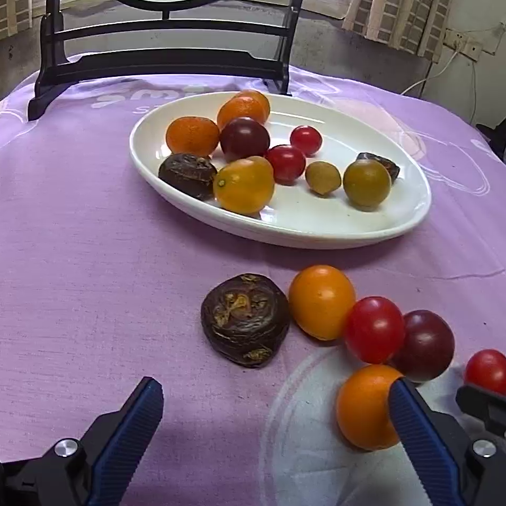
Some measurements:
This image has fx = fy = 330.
To centre the red tomato at 374,331 in the frame, would a right or left pan of the camera help?
right
If a scanner moves across this frame left to right, which of the red tomato at 374,331 or the dark brown fruit at 245,317 gets scanned earlier?
the dark brown fruit
